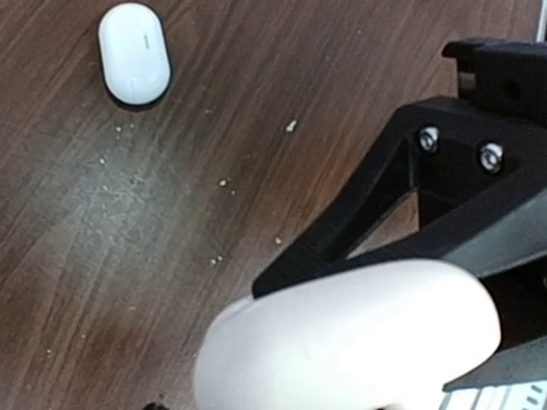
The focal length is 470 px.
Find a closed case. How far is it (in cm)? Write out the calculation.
Position in the image: (135, 54)
Opposite edges: (101, 60), (168, 49)
Apparent size = √((168 − 101)² + (60 − 49)²) = 68 px
Actual size ≈ 4.1 cm
Distance from the camera = focal length × actual size ÷ apparent size = 470 × 4.1 ÷ 68 = 28.3 cm
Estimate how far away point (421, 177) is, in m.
0.13
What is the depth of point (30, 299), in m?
0.24
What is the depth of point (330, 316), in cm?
6.7
